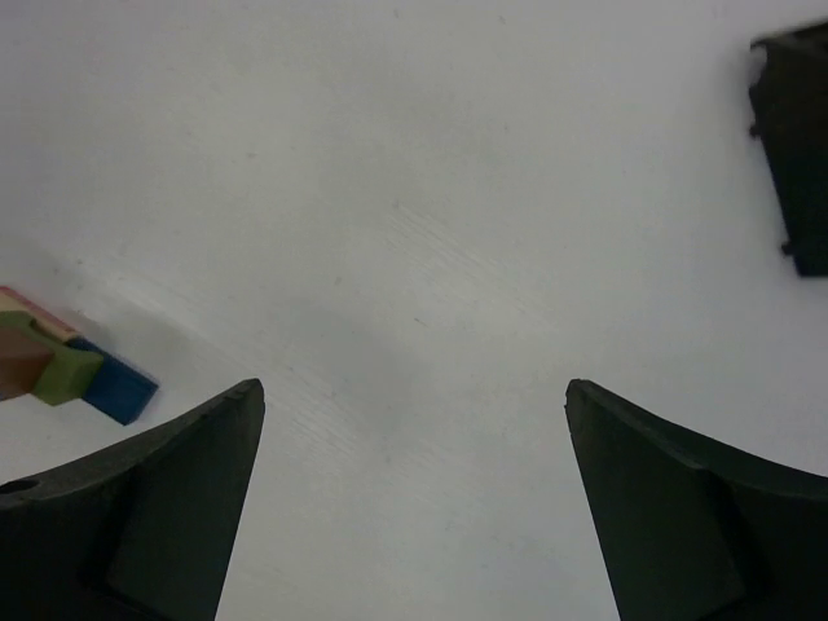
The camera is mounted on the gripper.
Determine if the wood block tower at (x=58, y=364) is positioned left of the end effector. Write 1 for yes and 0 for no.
1
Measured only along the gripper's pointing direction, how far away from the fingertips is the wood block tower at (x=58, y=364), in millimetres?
82 mm more.
